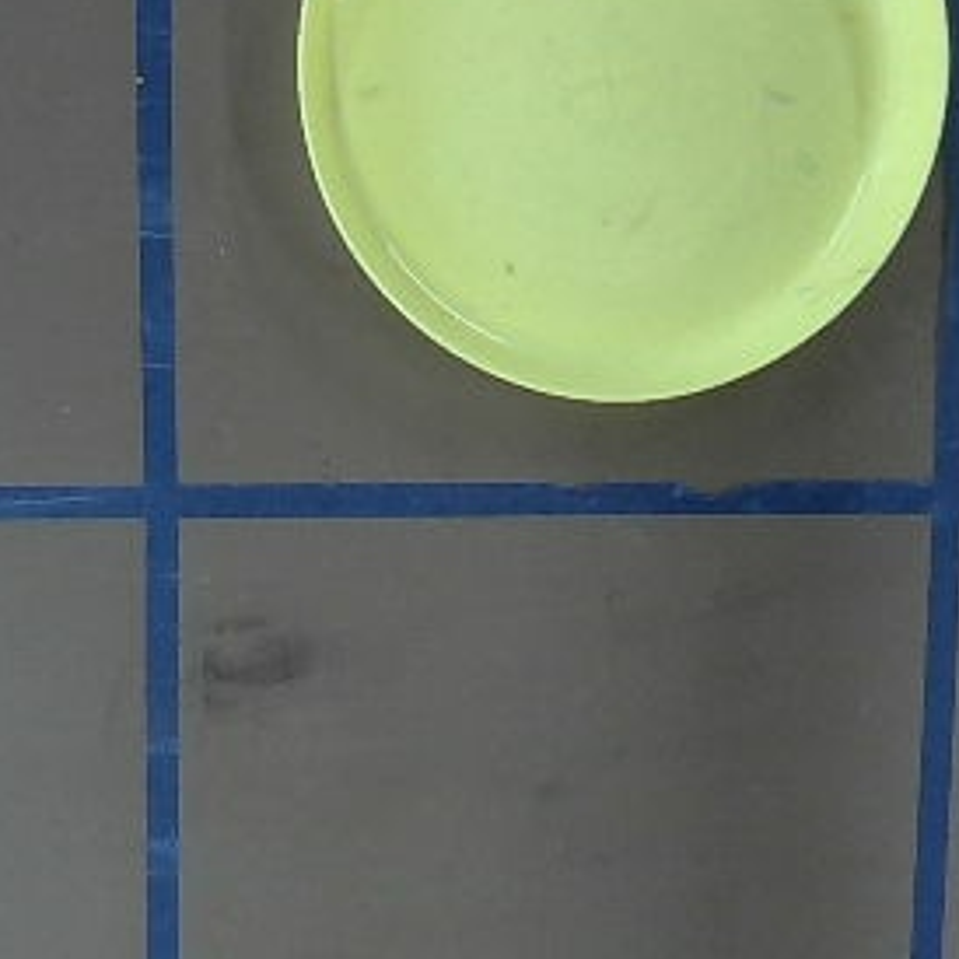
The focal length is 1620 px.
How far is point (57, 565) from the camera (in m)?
0.48
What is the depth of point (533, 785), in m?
0.50
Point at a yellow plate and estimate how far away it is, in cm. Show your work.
Location: (624, 82)
Opposite edges: (302, 120), (939, 120)
Size in the image = 939 - 302 = 637 px
Physical size ~ 18.3 cm
Depth = focal length * physical size / size in the image = 1620 * 18.3 / 637 = 46.5 cm
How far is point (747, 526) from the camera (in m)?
0.49
